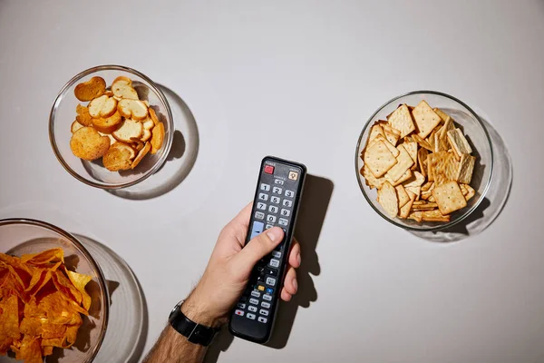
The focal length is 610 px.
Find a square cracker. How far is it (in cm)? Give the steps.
Position in the image: (379, 159)
Edges: (374, 142), (383, 173)
Size in the image = √((383 - 374)² + (173 - 142)²) = 32 px
True size ≈ 3.9 cm
Distance from the camera = focal length × true size / size in the image = 610 × 3.9 / 32 = 74.3 cm
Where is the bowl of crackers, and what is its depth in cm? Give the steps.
Position in the image: (424, 161)
Edges: (422, 230), (426, 91)
Size in the image = √((426 - 422)² + (230 - 91)²) = 139 px
True size ≈ 16.8 cm
Distance from the camera = focal length × true size / size in the image = 610 × 16.8 / 139 = 73.7 cm
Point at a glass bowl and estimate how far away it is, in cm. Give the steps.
Position in the image: (471, 136)
Edges: (390, 221), (468, 107)
Size in the image = √((468 - 390)² + (221 - 107)²) = 138 px
True size ≈ 17.0 cm
Distance from the camera = focal length × true size / size in the image = 610 × 17.0 / 138 = 75.1 cm
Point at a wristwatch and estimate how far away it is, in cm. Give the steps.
Position in the image: (190, 328)
Edges: (170, 314), (211, 340)
Size in the image = √((211 - 170)² + (340 - 314)²) = 49 px
True size ≈ 6.2 cm
Distance from the camera = focal length × true size / size in the image = 610 × 6.2 / 49 = 77.2 cm
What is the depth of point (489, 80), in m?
0.775
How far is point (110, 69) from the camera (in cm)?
78.7
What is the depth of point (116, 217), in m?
0.817
